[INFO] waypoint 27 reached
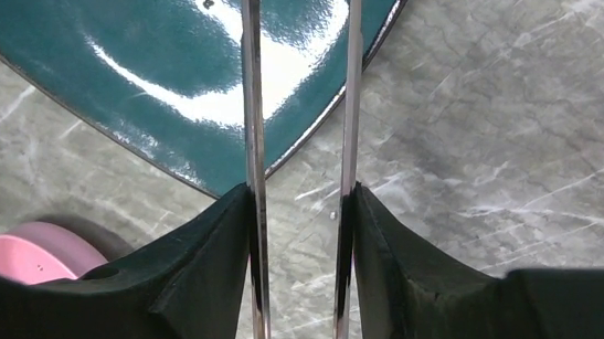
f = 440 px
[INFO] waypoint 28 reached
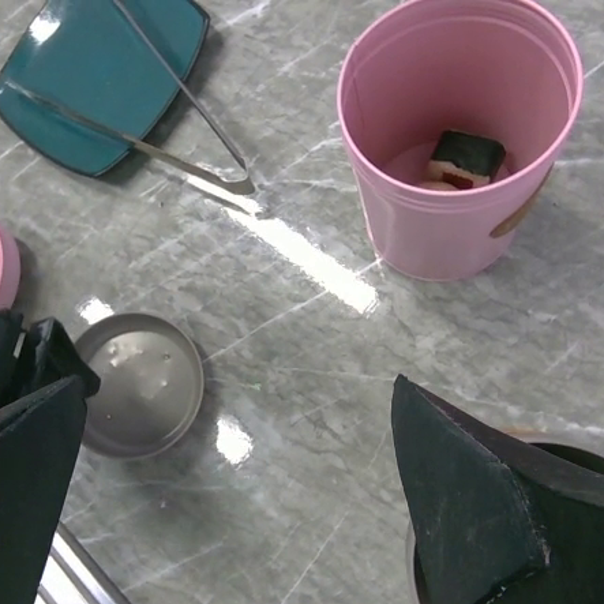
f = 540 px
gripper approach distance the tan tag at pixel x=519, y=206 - 14 centimeters
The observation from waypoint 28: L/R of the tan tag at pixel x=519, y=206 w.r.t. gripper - right
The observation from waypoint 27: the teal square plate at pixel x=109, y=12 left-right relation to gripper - left
